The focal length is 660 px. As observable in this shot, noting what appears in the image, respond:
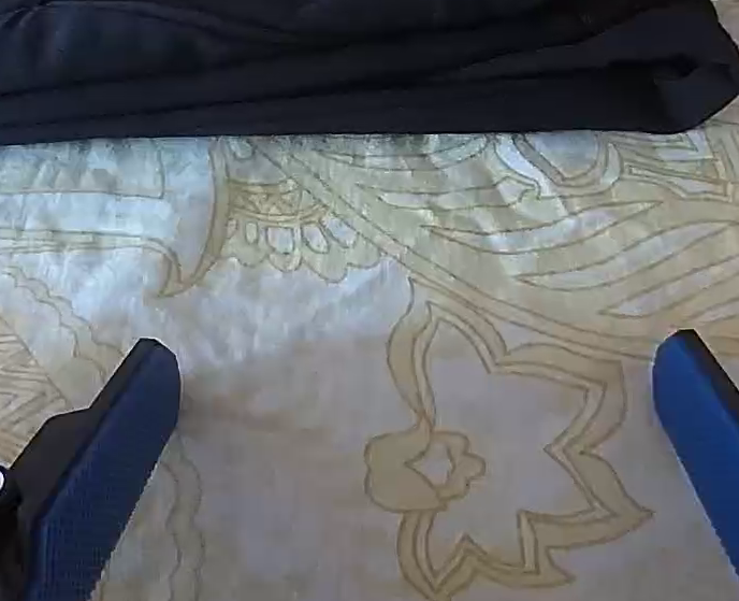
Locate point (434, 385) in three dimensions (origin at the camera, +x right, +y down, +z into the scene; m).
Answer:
(0.012, 0.016, 0.125)

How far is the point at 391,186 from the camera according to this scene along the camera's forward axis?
0.150 m

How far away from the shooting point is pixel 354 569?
10.9 cm

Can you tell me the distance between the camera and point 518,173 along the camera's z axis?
14.8 centimetres

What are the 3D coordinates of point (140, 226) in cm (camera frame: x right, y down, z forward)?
(-5.4, -1.6, 14.8)

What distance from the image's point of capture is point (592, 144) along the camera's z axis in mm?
151

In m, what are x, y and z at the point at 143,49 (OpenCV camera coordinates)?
(-0.054, -0.056, 0.141)

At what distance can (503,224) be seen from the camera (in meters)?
0.142

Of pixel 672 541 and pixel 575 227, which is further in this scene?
pixel 575 227

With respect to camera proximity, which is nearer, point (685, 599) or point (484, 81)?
point (685, 599)

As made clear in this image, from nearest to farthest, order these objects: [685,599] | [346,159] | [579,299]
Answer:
[685,599] → [579,299] → [346,159]

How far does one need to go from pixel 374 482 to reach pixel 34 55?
0.127m

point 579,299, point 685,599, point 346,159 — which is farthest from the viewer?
point 346,159

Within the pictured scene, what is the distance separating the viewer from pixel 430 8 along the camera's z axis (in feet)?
0.449

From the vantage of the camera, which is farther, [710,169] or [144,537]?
[710,169]

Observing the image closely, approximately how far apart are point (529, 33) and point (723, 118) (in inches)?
2.39

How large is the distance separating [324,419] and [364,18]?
0.283 feet

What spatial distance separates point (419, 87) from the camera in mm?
147

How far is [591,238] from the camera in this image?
13.8 cm

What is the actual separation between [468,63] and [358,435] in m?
0.085

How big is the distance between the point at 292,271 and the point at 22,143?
0.091 meters

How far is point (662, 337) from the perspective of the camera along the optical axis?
4.93 inches

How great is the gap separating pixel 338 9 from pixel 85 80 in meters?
0.065
